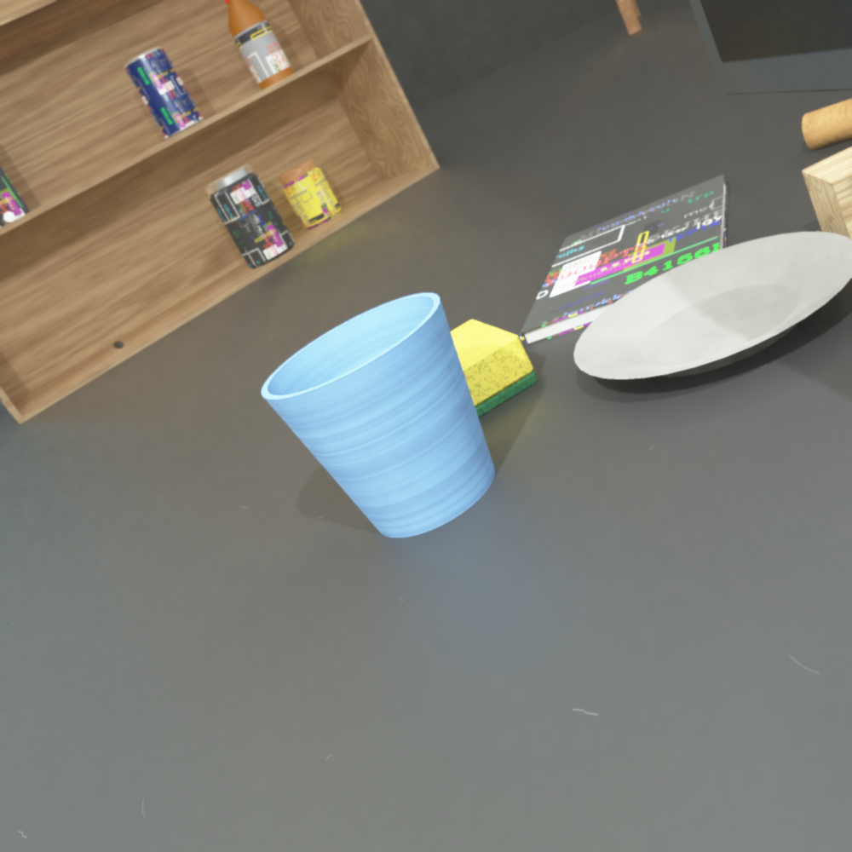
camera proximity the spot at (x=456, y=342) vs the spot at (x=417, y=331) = spot at (x=417, y=331)
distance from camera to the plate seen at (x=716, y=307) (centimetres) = 46.9
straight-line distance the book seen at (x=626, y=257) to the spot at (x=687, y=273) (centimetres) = 9.7
